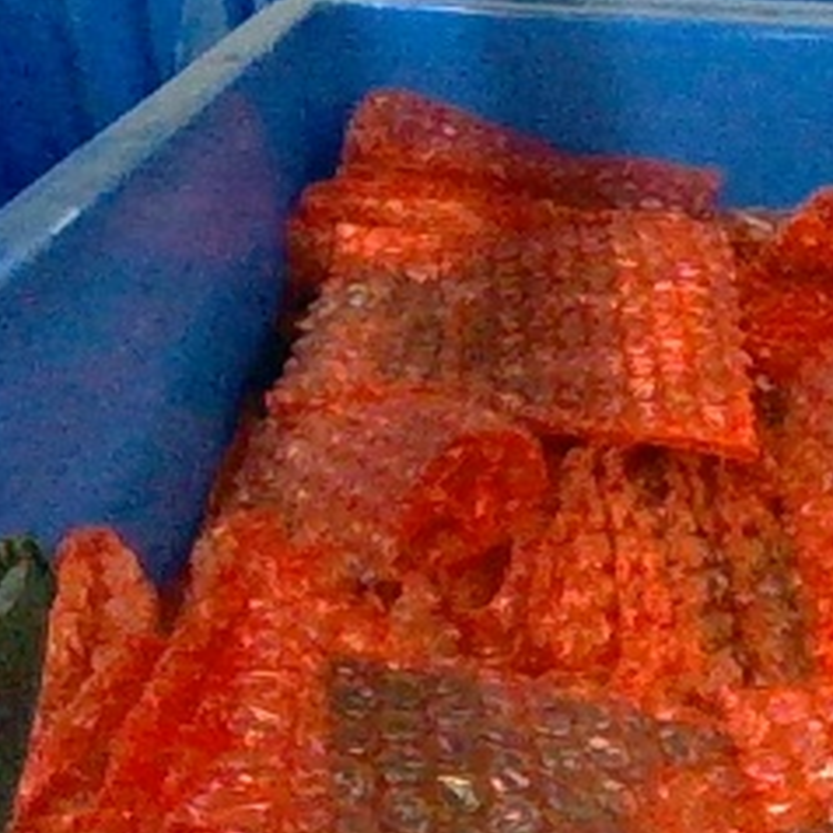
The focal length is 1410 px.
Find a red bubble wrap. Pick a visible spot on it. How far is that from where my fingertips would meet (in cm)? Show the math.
Where the fingertips would meet: at (603, 595), depth ≈ 10.1 cm
Red bubble wrap: at (400, 134), depth ≈ 52.4 cm
Ahead = object depth - fingertip depth = 52.4 - 10.1 = 42.3 cm
Right of the fingertips ≈ -3.8 cm
Down from the fingertips ≈ -7.6 cm
Total distance = √(ahead² + right² + down²) = √(42.3² + (-3.8)² + (-7.6)²) = 43.1 cm
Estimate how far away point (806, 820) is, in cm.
26.6
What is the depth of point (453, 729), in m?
0.268
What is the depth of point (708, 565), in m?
0.363
